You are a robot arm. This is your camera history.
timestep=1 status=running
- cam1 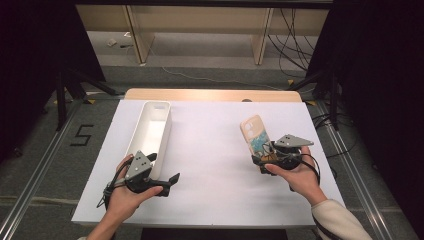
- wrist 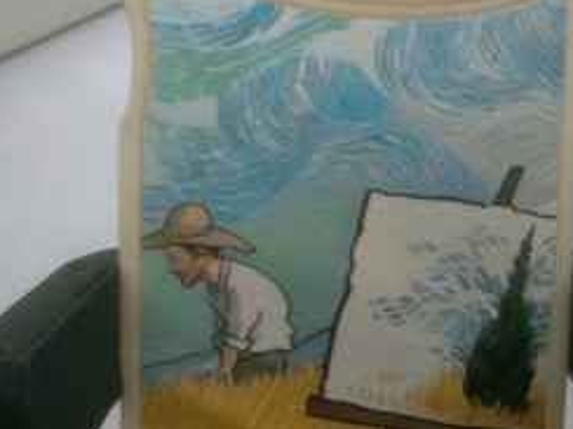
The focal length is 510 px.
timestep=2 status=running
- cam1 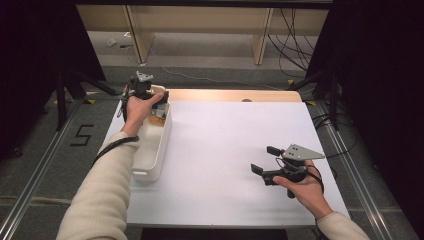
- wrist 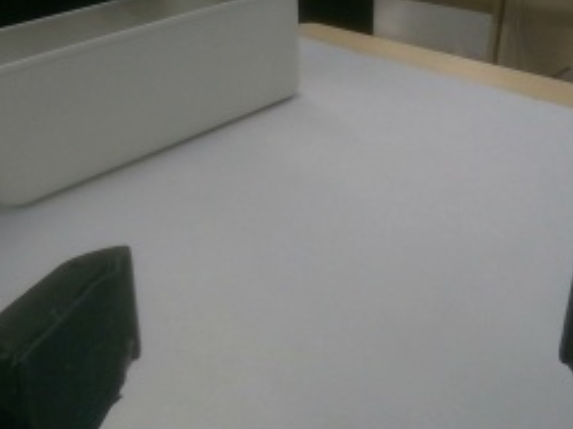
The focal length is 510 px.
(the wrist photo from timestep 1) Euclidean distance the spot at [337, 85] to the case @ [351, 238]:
23 millimetres
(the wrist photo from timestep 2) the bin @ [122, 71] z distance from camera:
356 millimetres
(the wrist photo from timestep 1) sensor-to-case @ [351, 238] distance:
75 millimetres
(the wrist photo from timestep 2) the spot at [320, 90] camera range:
468 millimetres
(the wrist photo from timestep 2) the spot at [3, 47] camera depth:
402 millimetres
